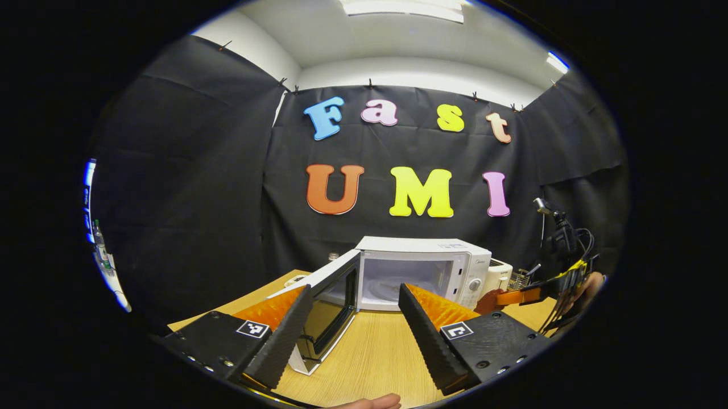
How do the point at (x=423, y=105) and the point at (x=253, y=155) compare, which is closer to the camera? The point at (x=253, y=155).
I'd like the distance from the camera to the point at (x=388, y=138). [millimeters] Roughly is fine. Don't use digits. Nine hundred thirty-three millimetres.
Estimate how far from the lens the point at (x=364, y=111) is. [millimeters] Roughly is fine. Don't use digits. Nine hundred fifty-two millimetres.
